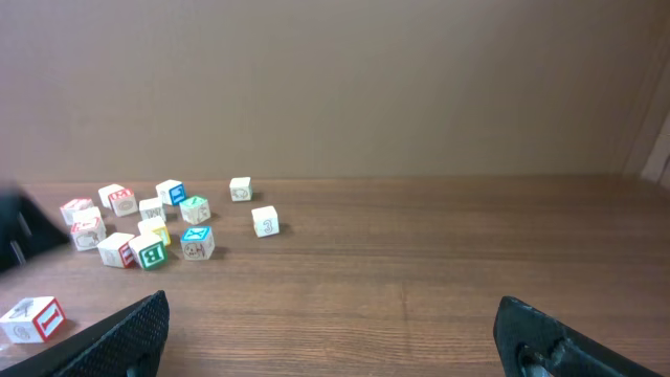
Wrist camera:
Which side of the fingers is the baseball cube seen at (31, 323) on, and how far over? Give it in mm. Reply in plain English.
About 266 millimetres to the left.
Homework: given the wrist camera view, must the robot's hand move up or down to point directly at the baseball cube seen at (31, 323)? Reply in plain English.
Down in the wrist-cam view.
